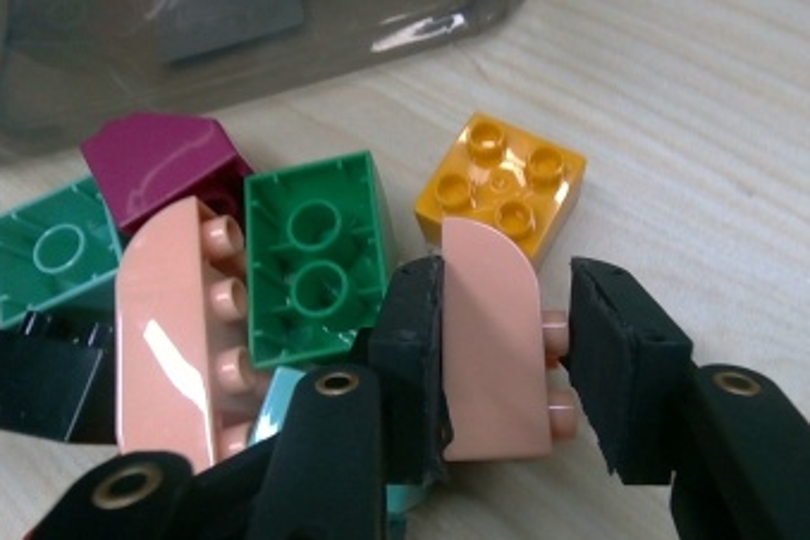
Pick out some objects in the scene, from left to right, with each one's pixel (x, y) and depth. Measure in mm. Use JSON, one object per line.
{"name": "magenta toy brick", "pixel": [142, 163], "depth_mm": 122}
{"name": "teal toy brick", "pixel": [318, 237], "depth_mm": 128}
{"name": "orange toy brick", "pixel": [500, 175], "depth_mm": 127}

